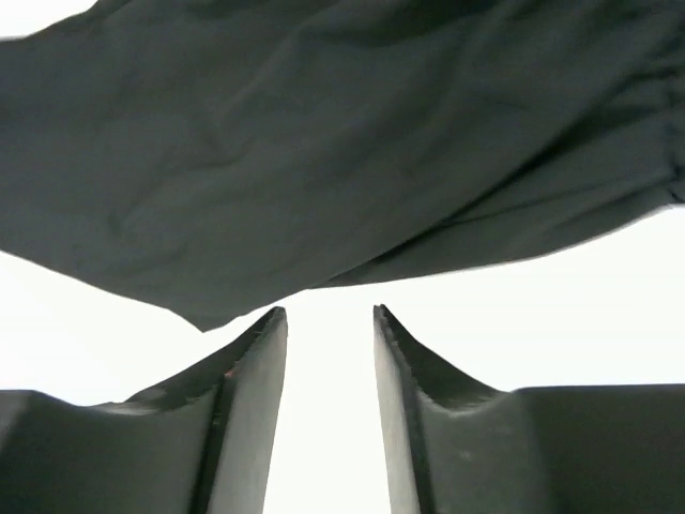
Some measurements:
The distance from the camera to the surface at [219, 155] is 30.8 centimetres.
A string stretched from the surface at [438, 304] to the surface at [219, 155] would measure 18.8 centimetres.
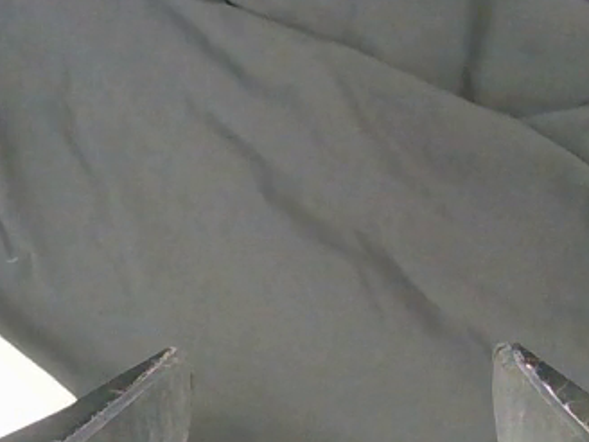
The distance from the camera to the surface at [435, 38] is 34.5 centimetres.
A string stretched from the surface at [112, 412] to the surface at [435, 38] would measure 28.2 centimetres.
